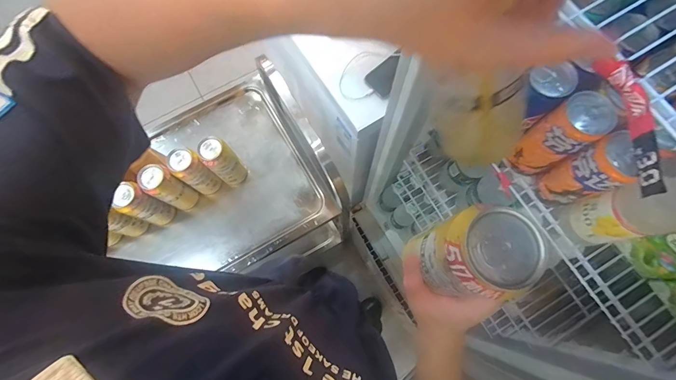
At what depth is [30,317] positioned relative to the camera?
0.186 metres

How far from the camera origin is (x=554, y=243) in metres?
0.478

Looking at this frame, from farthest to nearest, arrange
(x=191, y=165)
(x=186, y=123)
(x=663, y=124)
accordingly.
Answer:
(x=186, y=123), (x=191, y=165), (x=663, y=124)

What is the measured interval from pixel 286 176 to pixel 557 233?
0.610 metres

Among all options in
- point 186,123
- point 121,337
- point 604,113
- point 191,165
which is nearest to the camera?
point 121,337

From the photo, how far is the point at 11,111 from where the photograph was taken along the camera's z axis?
0.694 ft

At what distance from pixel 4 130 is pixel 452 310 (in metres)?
0.355

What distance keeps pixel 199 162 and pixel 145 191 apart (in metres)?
0.126

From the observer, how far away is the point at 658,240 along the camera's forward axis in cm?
41.7

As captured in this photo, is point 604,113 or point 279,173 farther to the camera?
point 279,173

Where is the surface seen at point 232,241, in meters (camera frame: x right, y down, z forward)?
(-0.259, 0.127, 0.832)

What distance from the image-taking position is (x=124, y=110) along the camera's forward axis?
0.264 metres

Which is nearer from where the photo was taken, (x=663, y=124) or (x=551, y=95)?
(x=663, y=124)

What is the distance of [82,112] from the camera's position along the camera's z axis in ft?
0.796

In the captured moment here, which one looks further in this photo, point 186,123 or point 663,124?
point 186,123

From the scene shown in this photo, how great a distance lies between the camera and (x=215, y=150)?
723mm

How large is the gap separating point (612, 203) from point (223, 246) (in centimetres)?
74.8

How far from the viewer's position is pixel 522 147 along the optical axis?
1.477 feet

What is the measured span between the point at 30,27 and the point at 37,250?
0.147 meters

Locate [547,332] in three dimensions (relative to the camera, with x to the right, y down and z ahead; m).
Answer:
(0.407, 0.276, 0.658)

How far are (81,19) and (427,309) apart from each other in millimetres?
348

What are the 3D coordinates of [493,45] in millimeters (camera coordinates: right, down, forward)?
(64, -60, 140)

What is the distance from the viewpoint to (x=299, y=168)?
88.3 cm
